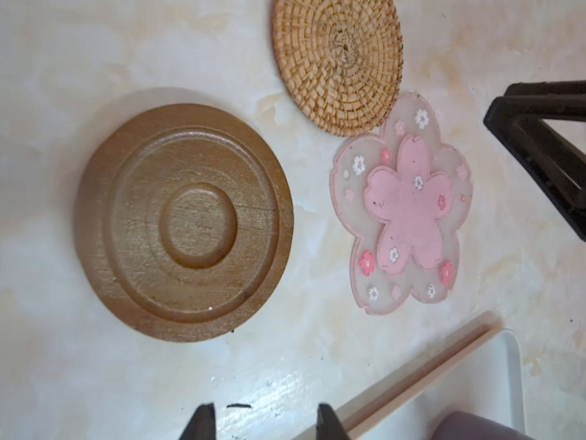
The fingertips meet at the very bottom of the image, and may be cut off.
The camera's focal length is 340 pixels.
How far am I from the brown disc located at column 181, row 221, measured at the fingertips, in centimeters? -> The brown disc located at column 181, row 221 is 10.0cm away.
